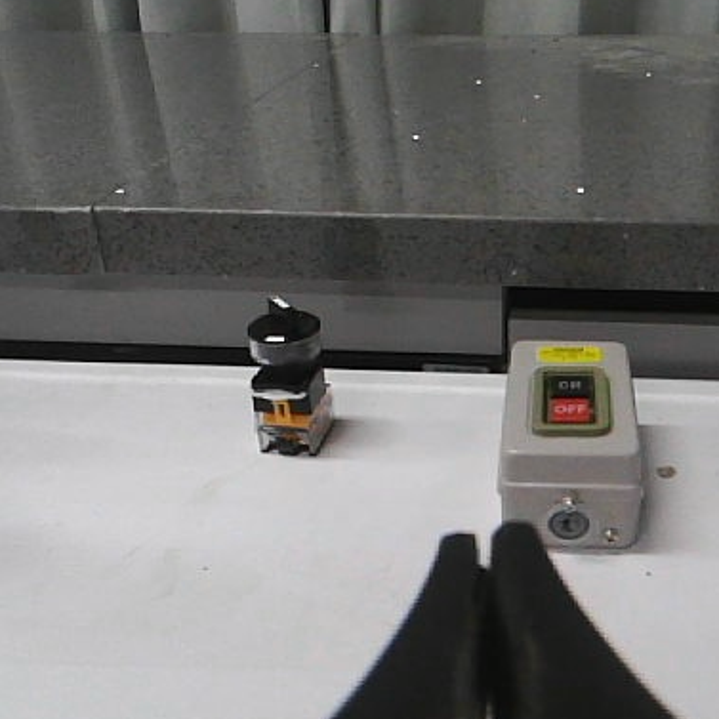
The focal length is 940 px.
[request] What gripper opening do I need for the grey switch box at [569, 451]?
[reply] It measures about 2.2 in.
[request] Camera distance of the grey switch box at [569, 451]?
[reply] Maybe 14.7 in.
